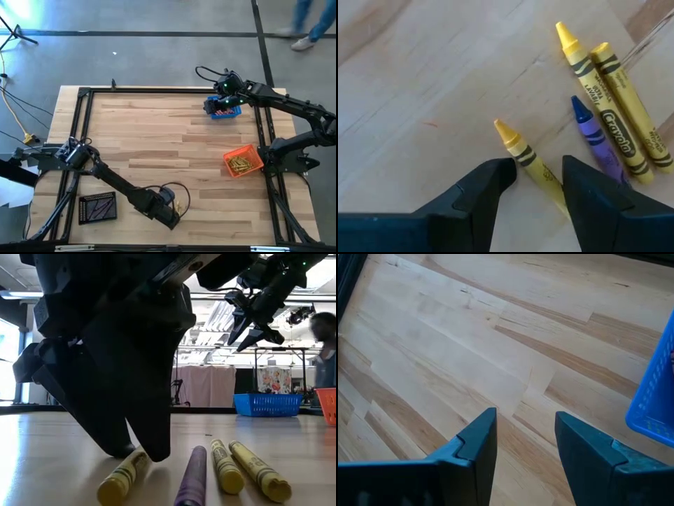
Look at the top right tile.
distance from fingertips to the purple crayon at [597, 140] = 3.3cm
